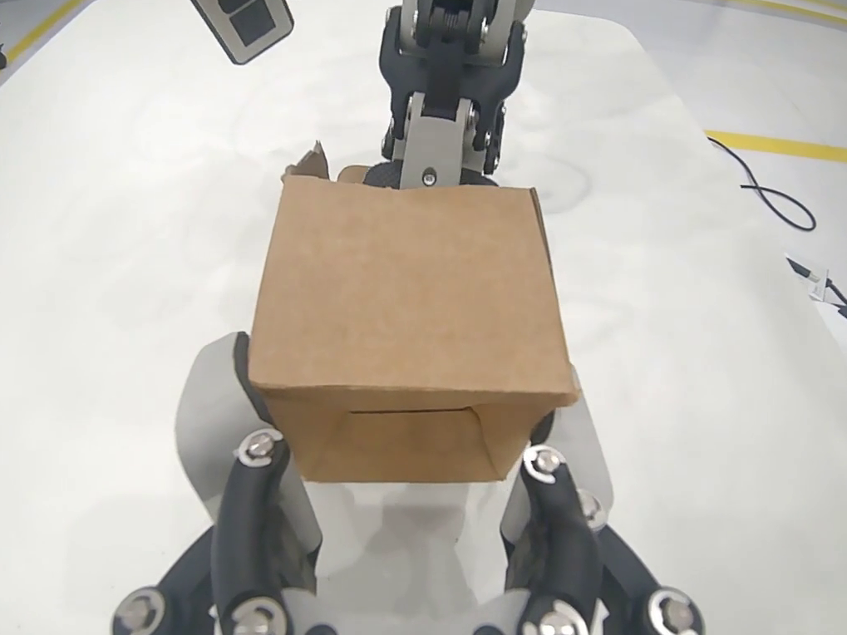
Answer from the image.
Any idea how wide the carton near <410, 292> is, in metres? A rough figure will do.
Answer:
0.08
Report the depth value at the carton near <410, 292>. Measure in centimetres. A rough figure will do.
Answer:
10
